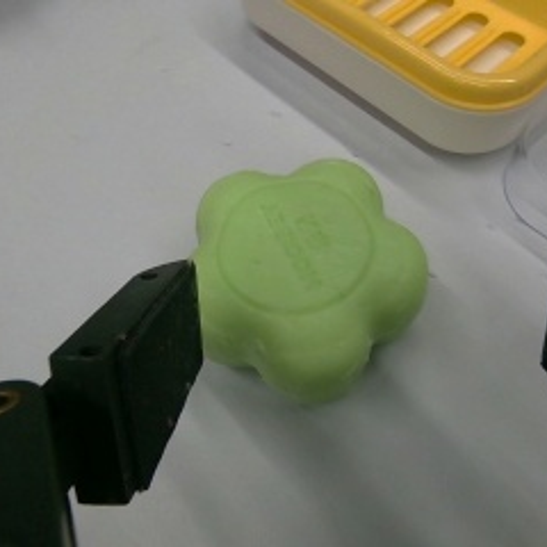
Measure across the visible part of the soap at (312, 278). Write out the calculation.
Real span ≈ 6.1 cm
Endpoints: (298, 170), (328, 400)
Apparent span = √((328 - 298)² + (400 - 170)²) = 232 px
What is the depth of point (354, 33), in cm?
16.0
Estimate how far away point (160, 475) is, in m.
0.128
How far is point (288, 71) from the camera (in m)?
0.200
